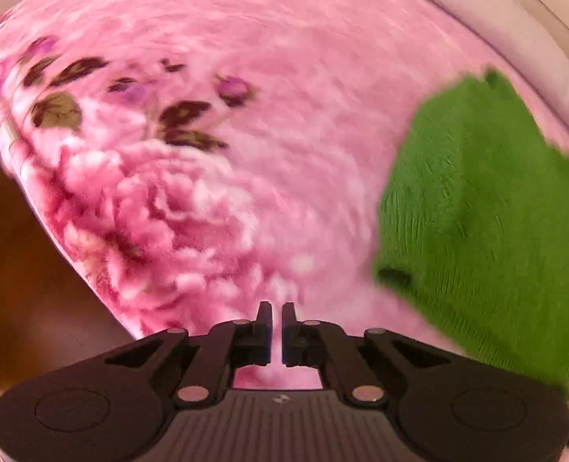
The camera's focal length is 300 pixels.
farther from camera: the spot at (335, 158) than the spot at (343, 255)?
Yes
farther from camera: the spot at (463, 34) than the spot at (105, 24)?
Yes
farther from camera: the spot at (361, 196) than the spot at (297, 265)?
Yes
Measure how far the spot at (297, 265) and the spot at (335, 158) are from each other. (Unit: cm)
10.5 centimetres
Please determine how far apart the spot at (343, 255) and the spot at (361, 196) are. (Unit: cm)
5.8 centimetres
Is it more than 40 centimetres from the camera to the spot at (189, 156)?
No
